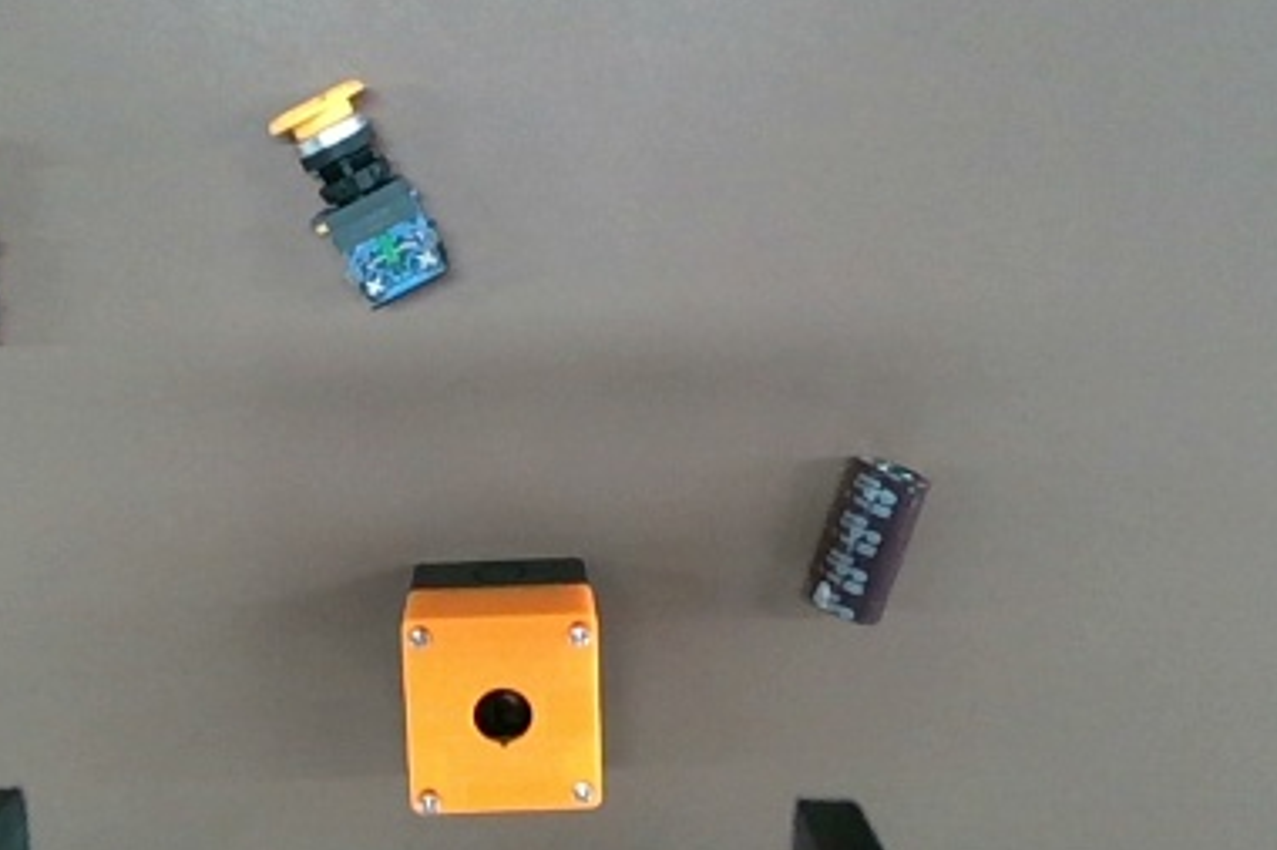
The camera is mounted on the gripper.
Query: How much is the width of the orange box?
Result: around 7.2 centimetres
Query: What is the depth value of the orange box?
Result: around 48.5 centimetres
